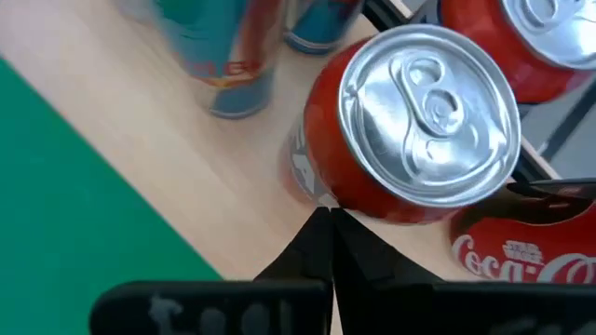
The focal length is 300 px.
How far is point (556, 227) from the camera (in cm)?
14.3
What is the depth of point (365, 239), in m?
0.08
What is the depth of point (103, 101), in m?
0.18
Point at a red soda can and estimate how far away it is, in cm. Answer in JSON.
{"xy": [533, 33], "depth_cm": 8.7}
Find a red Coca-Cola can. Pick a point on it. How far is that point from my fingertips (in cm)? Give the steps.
Where the fingertips would meet: at (331, 221), depth: about 10.9 cm
Red Coca-Cola can: at (402, 152), depth: about 8.2 cm
Ahead = object depth - fingertip depth = 8.2 - 10.9 = -2.7 cm
Right of the fingertips: about 1.7 cm
Down from the fingertips: about -2.3 cm
Straight-line distance = sqrt(ahead^2 + right^2 + down^2) = sqrt((-2.7)^2 + 1.7^2 + (-2.3)^2) = 3.9 cm
